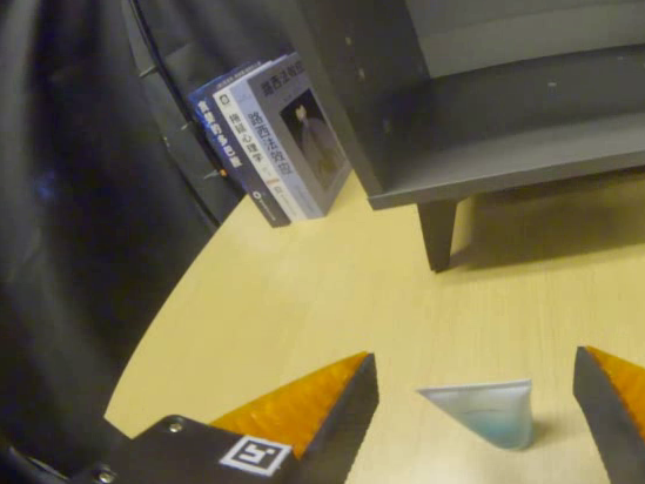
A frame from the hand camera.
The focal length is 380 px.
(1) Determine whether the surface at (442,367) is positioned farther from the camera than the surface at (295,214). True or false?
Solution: false
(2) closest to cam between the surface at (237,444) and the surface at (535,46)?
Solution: the surface at (237,444)
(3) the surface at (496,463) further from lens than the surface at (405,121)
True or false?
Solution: false
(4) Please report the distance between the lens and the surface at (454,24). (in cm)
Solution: 41.9 centimeters
